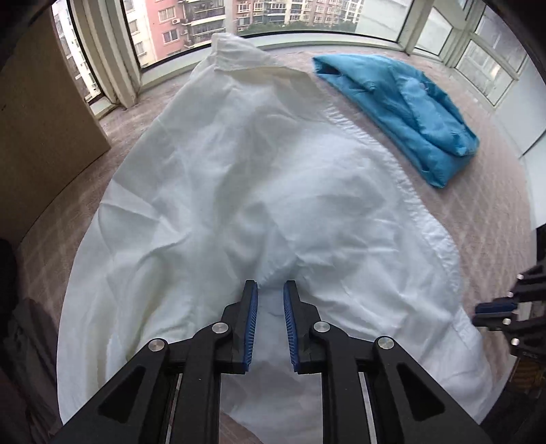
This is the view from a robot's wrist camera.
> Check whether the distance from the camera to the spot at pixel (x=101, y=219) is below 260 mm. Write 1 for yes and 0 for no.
1
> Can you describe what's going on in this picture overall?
A large, wrinkled piece of white fabric is spread over a brownish surface, with the dark gripper fingers reaching in over it from the bottom. A folded piece of blue fabric lies near the far edge. Behind them are windows, with apartment buildings visible outside.
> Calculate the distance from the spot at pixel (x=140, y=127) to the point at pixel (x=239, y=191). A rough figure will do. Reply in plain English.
That's roughly 161 mm.
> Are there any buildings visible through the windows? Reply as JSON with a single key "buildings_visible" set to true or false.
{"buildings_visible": true}
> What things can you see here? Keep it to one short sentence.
I can see white fabric, folded blue fabric, a brownish surface, dark gripper fingers, windows and buildings outside.
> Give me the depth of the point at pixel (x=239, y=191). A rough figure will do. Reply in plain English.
About 151 mm.
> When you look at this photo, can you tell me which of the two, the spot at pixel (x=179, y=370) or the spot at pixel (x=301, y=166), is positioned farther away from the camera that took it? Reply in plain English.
That would be the spot at pixel (x=301, y=166).
